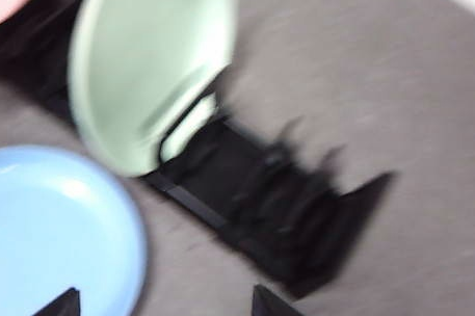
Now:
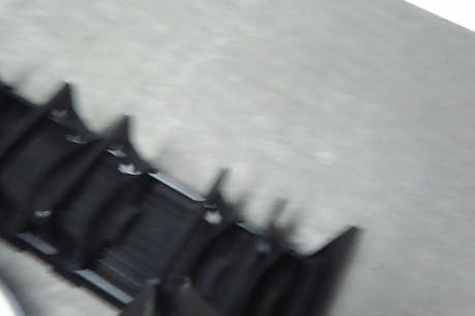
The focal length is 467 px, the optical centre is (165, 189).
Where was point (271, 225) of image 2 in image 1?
[318, 169]
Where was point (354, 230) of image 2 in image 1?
[385, 176]
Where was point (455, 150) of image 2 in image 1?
[471, 125]
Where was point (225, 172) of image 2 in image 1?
[291, 123]
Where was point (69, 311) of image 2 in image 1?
[158, 219]
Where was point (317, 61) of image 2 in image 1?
[366, 38]
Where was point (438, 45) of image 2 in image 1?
[469, 33]
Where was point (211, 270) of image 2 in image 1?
[269, 199]
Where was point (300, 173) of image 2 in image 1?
[343, 131]
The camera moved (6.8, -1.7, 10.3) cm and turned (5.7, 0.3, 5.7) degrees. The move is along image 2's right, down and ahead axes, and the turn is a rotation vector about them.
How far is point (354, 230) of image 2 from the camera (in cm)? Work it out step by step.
Match in image 1: (385, 176)
Lens distortion: small
With the camera's turn undone = (385, 176) rotated by (-5.7, -0.3, -5.7) degrees = (382, 201)
Disparity in y = 201 − 230 = -29 px
Pixels from centre = 201 − 189 = 12 px
Depth = (focal length × move down − pixels from centre × move ahead) ÷ disparity = (467 × (-1.7) − 12 × 10.3) ÷ (-29) = (-793.9 − 123.6) ÷ (-29) = -917.5 ÷ (-29) = 31.6 cm
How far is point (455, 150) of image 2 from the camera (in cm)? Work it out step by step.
Match in image 1: (471, 125)
Lens distortion: small
With the camera's turn undone = (471, 125) rotated by (-5.7, -0.3, -5.7) degrees = (459, 143)
Disparity in y = 143 − 150 = -7 px, too small to triangulate
Depth by eye ≈ 45.5 cm
